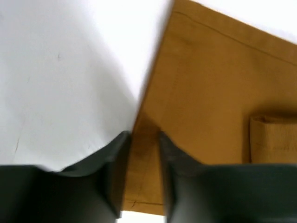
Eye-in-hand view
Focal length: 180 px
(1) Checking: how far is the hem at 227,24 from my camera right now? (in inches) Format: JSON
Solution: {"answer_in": 5.4}
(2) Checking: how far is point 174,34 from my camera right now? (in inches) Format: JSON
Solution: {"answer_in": 5.3}
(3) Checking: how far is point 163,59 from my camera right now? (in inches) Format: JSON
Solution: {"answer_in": 5.4}
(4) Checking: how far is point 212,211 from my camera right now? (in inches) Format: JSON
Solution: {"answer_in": 1.1}
